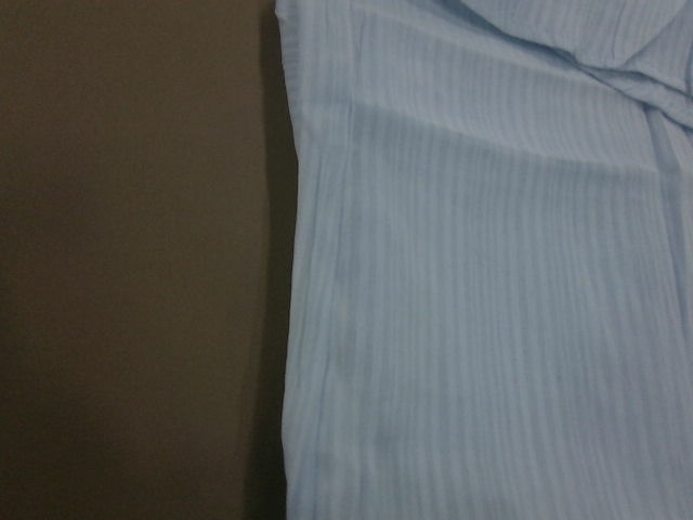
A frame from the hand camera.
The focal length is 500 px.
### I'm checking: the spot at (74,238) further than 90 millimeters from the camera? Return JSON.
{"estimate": true}

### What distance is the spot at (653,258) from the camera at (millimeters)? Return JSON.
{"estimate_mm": 198}

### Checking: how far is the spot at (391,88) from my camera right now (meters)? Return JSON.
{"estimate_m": 0.20}

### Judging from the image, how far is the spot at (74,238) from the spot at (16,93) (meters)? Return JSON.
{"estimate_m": 0.06}

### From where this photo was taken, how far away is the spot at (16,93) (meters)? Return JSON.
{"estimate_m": 0.18}

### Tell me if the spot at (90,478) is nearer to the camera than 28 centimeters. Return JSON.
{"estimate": true}

